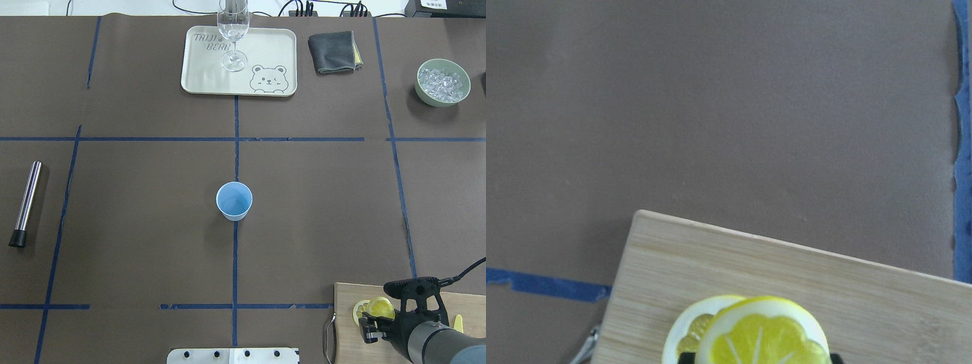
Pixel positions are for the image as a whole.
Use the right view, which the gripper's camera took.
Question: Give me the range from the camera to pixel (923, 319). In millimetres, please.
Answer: 171 millimetres

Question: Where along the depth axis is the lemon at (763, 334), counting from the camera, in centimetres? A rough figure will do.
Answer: 13 centimetres

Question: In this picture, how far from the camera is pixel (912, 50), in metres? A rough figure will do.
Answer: 0.23 metres

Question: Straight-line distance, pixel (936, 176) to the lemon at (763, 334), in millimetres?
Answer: 147 millimetres

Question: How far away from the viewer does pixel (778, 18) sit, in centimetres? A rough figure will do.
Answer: 23 centimetres

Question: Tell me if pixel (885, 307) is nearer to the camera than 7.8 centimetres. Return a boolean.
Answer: false

